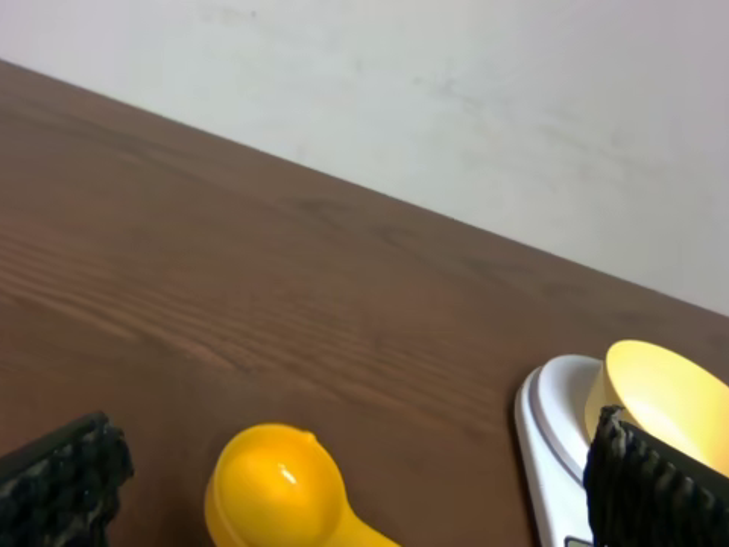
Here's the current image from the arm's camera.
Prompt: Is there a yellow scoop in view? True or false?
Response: true

